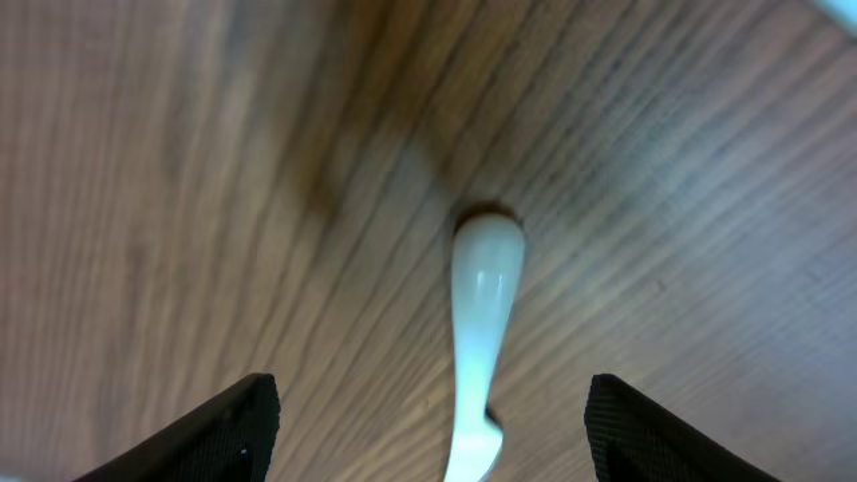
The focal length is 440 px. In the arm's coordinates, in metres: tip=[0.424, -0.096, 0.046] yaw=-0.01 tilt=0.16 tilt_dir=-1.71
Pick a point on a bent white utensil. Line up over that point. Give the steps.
Bent white utensil: at (489, 236)
Where the gripper would land: (429, 250)
Offset right in the image: about 0.019 m
Offset up in the image: about 0.009 m
Image right, in the arm's axes = (cos(yaw), sin(yaw)) = (cos(-0.01), sin(-0.01)) = (1.000, -0.010)
Image up, in the arm's axes = (-sin(yaw), cos(yaw)) = (0.010, 1.000)
Move = offset right * image right + offset up * image up = 0.019 * (1.000, -0.010) + 0.009 * (0.010, 1.000) = (0.019, 0.009) m
Target = tip + move = (0.424, -0.096) + (0.019, 0.009) = (0.443, -0.087) m
Length of the move = sqrt(0.019^2 + 0.009^2) = 0.021 m
Lined up before moving (within 0.02 m)? 0.021 >= 0.02, so no
